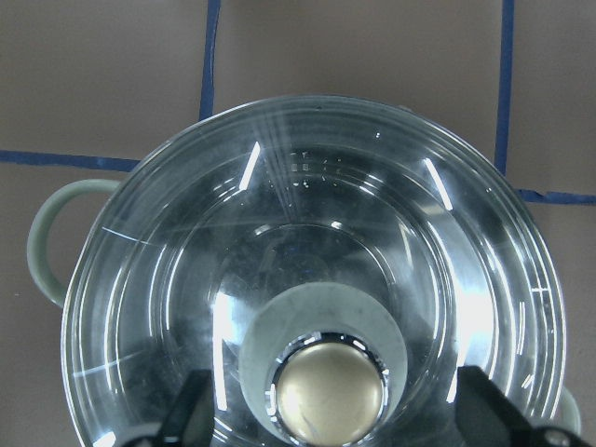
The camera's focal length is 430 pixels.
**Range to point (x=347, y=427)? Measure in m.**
0.149 m

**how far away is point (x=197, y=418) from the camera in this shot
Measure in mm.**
124 mm

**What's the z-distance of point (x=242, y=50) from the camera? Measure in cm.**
34.2 cm

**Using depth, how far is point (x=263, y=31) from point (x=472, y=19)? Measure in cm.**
16.9 cm

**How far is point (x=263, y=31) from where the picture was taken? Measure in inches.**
13.5 in

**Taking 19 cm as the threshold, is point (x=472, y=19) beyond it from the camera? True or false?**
True

